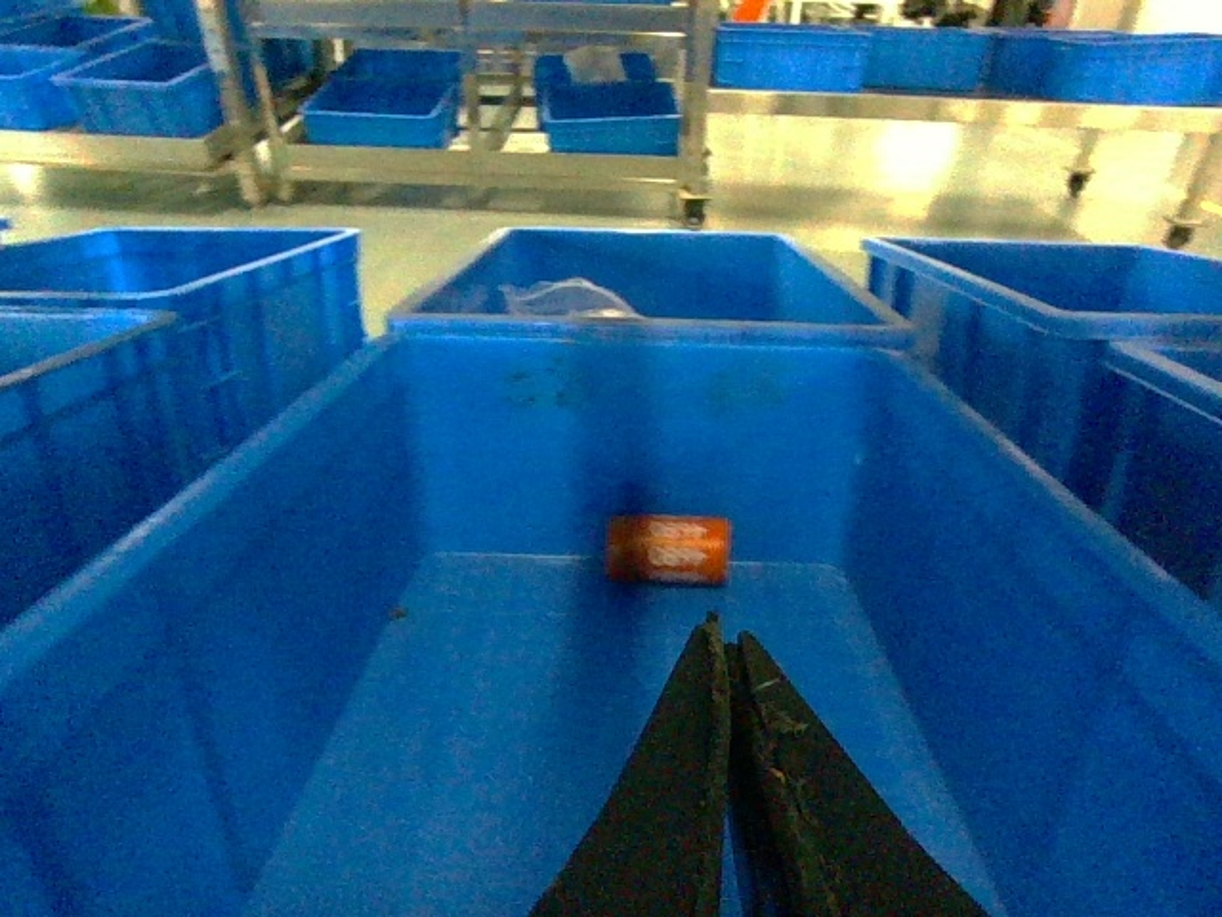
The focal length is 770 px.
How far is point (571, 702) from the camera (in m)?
0.411
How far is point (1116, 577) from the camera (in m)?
0.243
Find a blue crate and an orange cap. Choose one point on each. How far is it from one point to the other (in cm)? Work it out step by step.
Blue crate: pixel (230, 572), depth ≈ 27.9 cm
Orange cap: pixel (671, 551), depth ≈ 48.0 cm
Gap across the image ≈ 17.3 cm
Depth gap = 48.0 - 27.9 = 20.1 cm
Total distance = sqrt(gap across the image^2 + depth gap^2) = sqrt(17.3^2 + 20.1^2) = 26.5 cm
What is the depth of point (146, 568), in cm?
23.0
